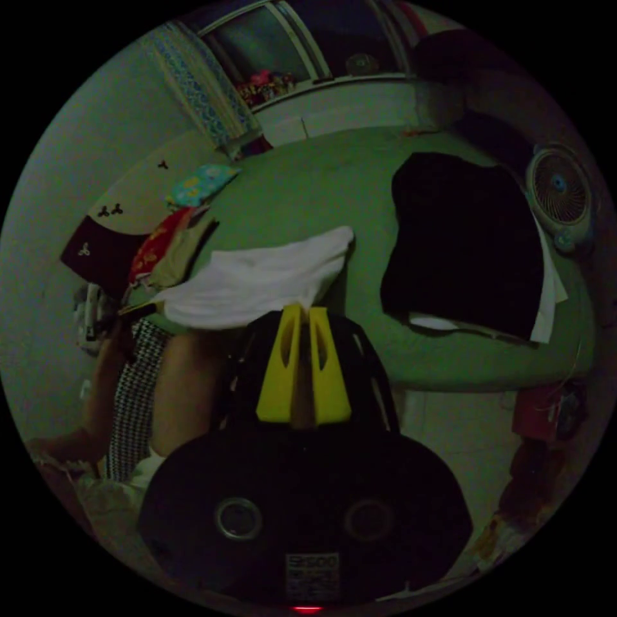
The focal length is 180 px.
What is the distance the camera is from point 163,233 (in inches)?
31.93

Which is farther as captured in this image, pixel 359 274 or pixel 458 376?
pixel 359 274

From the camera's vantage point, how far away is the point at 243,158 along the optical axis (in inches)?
56.32

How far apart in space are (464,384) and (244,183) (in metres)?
1.303

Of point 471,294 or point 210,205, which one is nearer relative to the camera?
point 471,294

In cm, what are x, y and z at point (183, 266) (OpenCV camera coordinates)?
(-48.6, -16.5, 60.2)

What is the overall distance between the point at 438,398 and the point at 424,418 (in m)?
0.099

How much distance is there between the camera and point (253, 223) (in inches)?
22.97

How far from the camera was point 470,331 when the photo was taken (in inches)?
8.81

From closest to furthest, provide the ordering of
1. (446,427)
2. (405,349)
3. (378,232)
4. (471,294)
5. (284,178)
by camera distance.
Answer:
(471,294)
(405,349)
(378,232)
(446,427)
(284,178)

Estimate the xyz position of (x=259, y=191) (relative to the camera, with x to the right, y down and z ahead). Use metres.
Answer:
(-0.231, -0.546, 0.733)

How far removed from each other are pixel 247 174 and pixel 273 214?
80.8cm

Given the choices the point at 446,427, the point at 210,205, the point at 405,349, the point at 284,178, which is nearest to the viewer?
the point at 405,349

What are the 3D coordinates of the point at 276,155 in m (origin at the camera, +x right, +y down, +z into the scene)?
(-0.236, -1.117, 1.044)

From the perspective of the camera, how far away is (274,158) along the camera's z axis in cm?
100.6

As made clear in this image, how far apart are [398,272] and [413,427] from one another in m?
0.674

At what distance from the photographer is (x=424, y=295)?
22.2 centimetres

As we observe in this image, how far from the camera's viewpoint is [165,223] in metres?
0.881

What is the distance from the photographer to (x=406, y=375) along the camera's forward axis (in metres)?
0.265

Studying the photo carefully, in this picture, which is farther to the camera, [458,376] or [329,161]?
[329,161]

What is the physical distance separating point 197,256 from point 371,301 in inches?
27.12

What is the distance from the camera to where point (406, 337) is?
266 mm

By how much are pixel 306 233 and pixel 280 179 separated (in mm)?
506
